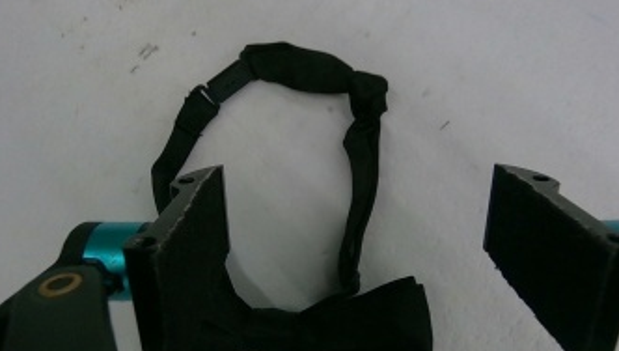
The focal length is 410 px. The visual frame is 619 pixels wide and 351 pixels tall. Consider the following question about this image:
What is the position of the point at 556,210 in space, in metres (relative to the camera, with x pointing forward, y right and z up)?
(0.078, 0.048, -0.007)

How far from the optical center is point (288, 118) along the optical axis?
0.533ft

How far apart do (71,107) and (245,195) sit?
86mm

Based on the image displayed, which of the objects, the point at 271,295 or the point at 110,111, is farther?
the point at 110,111

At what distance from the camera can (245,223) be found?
15.5 centimetres

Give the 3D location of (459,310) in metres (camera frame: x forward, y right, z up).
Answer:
(0.141, 0.053, -0.048)

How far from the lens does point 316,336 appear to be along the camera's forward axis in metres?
0.129

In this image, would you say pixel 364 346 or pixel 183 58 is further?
pixel 183 58

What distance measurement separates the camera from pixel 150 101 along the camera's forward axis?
170 mm

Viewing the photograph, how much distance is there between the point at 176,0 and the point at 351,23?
7.8cm

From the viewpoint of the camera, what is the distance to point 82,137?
0.169m

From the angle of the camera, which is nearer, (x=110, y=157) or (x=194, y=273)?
(x=194, y=273)

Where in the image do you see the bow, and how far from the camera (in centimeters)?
[343, 338], 12.7 centimeters

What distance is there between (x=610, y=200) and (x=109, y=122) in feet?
0.646

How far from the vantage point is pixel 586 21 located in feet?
0.525

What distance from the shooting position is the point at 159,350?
0.221 feet

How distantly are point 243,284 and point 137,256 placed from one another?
0.293 ft

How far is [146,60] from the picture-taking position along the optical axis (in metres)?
0.174
